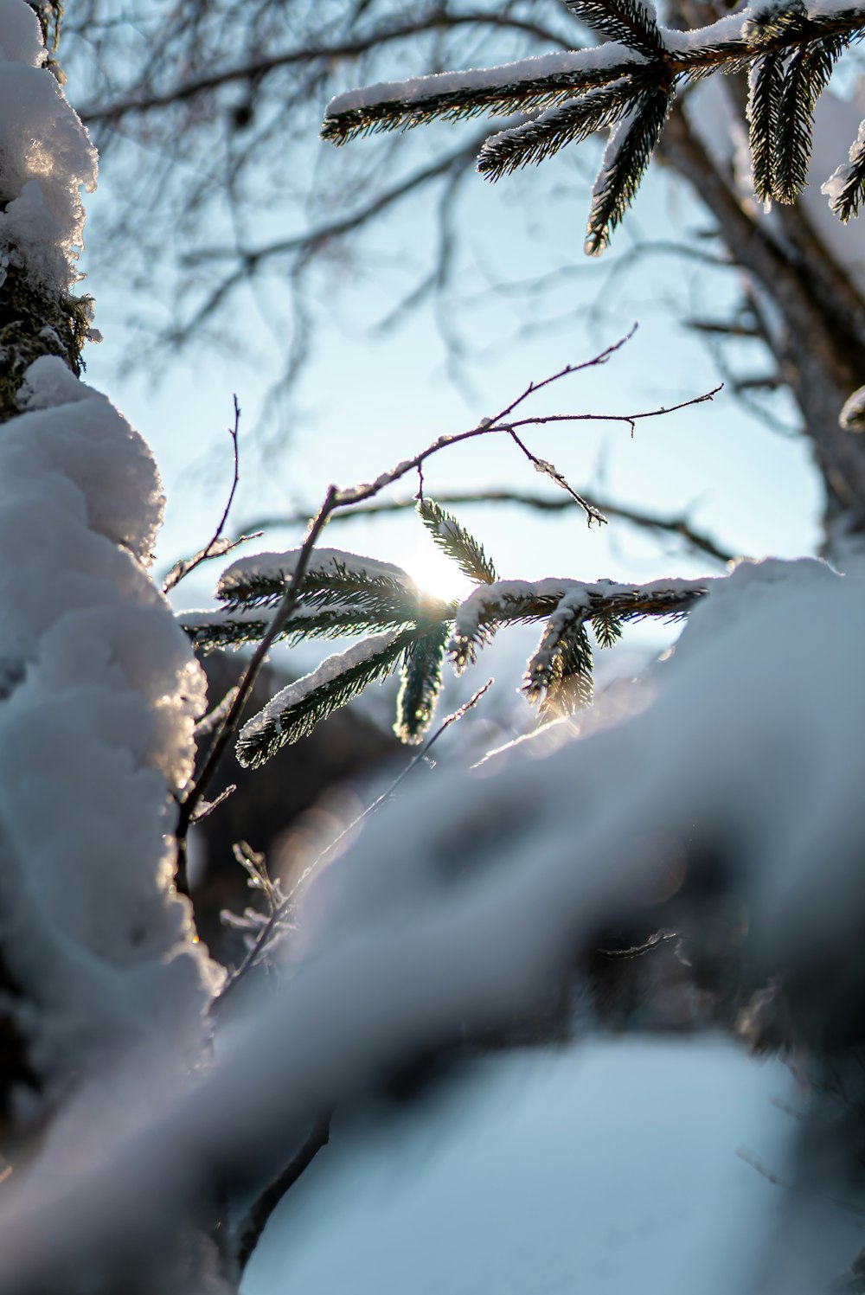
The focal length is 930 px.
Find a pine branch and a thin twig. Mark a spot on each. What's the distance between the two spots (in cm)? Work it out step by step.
Pine branch: pixel (458, 101), depth ≈ 51.2 cm
Thin twig: pixel (355, 499), depth ≈ 44.3 cm
Gap across the image ≈ 23.6 cm
Depth gap = 51.2 - 44.3 = 6.9 cm
Total distance = √(gap across the image² + depth gap²) = √(23.6² + 6.9²) = 24.6 cm
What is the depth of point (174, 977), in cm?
34.2
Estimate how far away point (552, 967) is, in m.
0.329
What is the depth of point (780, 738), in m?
0.376
